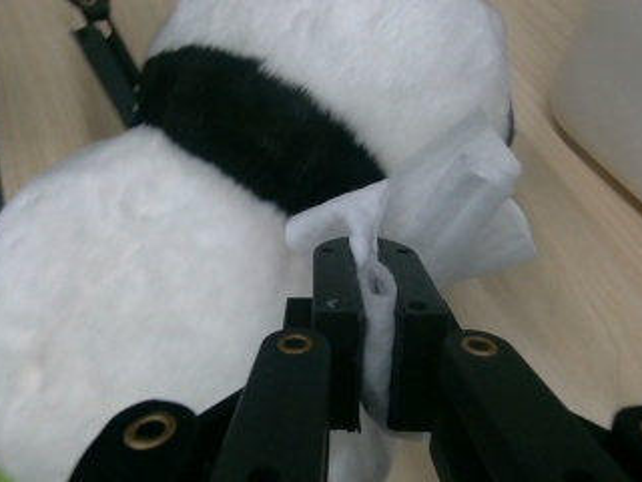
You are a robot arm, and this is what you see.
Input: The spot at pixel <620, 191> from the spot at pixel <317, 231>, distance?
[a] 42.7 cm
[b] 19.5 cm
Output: b
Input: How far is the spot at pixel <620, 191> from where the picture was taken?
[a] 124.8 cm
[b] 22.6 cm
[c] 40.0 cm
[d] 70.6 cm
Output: b
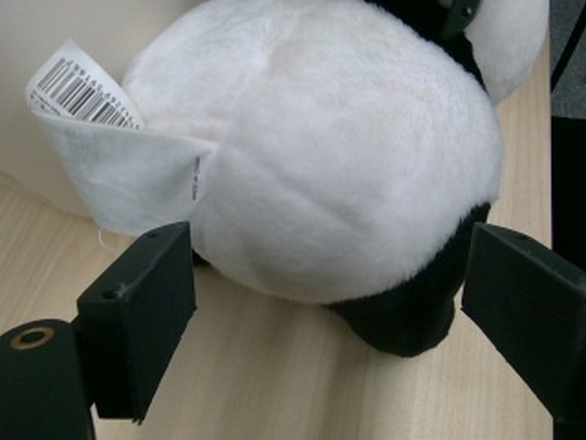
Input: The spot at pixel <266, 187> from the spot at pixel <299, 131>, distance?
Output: 2.0 cm
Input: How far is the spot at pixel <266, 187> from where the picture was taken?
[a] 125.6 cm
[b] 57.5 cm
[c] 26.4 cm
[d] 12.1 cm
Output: d
